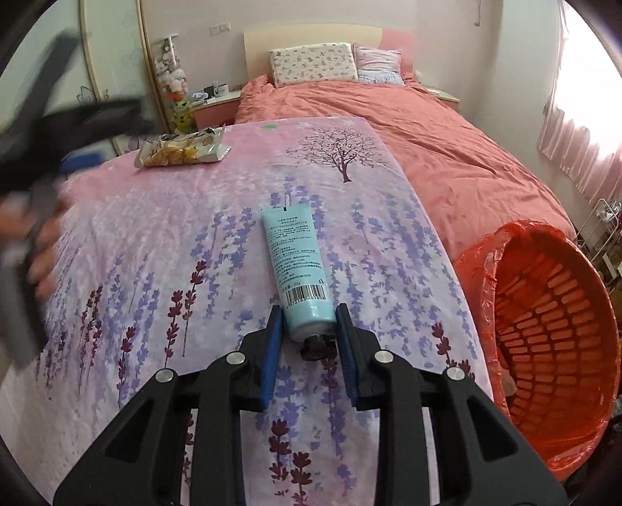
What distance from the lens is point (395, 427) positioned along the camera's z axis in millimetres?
46

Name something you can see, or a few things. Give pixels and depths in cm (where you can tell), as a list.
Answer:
- pink flowered bed cover (156, 234): 17.3 cm
- light blue tube (296, 269): 12.7 cm
- snack wrapper (183, 151): 23.6 cm
- orange bin (544, 335)

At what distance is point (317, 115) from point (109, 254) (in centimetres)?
107.5

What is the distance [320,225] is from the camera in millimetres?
171

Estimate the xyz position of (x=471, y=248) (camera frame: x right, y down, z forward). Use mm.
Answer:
(175, -5, 219)

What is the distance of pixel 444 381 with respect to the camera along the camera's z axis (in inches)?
2.40

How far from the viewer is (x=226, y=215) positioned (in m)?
0.182

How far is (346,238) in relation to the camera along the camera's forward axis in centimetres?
16.3

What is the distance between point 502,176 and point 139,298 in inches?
43.47

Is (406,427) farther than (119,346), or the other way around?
(119,346)

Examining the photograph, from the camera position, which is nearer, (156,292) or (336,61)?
(156,292)

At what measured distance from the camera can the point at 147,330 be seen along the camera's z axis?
0.392 feet

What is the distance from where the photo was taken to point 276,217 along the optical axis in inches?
6.49

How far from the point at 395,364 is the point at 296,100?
1472 millimetres

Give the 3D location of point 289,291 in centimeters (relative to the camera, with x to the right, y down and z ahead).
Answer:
(-1.1, 1.9, 12.0)

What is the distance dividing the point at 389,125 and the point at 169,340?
1.137 meters

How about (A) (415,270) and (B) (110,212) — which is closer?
(A) (415,270)

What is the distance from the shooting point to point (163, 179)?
231 millimetres
